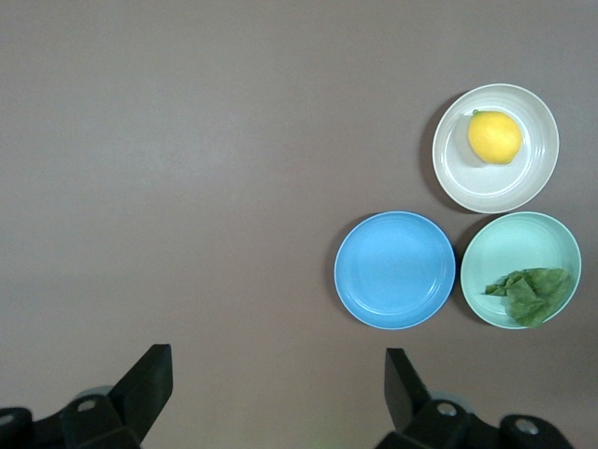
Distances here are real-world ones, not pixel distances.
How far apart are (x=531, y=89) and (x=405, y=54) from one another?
0.208 m

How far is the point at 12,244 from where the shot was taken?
1.976ft

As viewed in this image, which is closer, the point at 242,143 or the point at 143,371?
the point at 143,371

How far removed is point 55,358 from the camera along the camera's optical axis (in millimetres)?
633

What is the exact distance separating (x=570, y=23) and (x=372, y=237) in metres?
0.442

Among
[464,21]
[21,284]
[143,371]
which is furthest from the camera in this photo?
[21,284]

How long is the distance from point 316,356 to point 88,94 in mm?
570

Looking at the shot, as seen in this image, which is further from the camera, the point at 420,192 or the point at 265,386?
the point at 265,386

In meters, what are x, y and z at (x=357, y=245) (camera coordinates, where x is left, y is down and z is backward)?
(-0.091, 0.028, -0.596)

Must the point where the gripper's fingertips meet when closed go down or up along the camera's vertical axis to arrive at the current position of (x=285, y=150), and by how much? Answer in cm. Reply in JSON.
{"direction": "up", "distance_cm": 18.7}

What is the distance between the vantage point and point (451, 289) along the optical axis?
0.617 meters

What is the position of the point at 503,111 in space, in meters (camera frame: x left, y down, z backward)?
(-0.313, -0.181, -0.559)

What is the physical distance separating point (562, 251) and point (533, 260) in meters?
0.044

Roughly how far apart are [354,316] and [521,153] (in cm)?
37.7

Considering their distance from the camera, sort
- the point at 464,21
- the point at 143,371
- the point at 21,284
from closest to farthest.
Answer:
the point at 143,371
the point at 464,21
the point at 21,284

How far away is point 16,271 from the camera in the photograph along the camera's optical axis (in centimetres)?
61.0

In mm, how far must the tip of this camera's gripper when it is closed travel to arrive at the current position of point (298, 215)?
440

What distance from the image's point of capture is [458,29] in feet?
1.814

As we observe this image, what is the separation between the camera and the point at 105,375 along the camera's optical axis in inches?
25.12

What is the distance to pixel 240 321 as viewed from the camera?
24.58 inches

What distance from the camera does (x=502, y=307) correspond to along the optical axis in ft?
2.012

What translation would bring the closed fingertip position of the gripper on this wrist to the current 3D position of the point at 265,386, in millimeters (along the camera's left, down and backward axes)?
(54, 219, -478)

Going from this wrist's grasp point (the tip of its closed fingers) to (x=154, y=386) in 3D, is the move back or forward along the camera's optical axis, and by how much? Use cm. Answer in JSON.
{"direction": "back", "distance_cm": 3.1}

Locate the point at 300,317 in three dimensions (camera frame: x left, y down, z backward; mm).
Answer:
(3, 153, -623)

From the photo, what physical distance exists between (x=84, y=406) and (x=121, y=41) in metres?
0.603

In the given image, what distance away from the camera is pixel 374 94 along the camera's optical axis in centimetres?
56.7

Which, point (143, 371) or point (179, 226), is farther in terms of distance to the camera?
point (179, 226)
